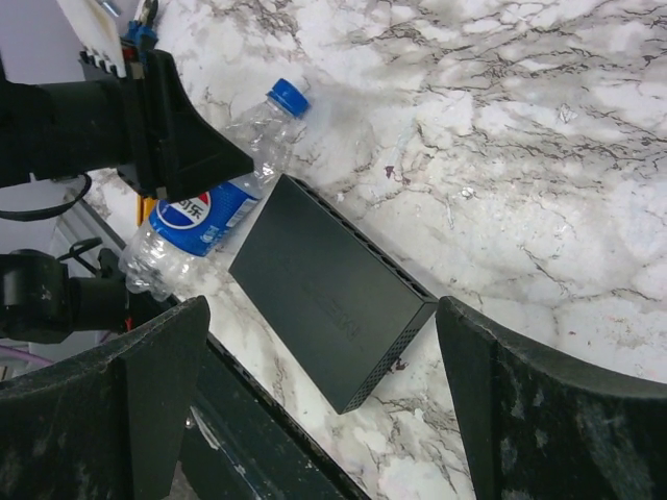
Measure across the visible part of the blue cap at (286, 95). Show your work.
Actual size ≈ 3.2 cm
Edge pixels: (273, 85), (306, 110)
Apparent size = √((306 − 273)² + (110 − 85)²) = 41 px
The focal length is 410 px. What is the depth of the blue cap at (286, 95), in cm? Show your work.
Depth = focal length × actual size / apparent size = 410 × 3.2 / 41 = 32.0 cm
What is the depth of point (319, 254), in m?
0.297
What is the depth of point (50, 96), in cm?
23.7
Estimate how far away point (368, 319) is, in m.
0.267
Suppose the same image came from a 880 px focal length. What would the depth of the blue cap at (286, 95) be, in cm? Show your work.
Depth = focal length × actual size / apparent size = 880 × 3.2 / 41 = 68.7 cm
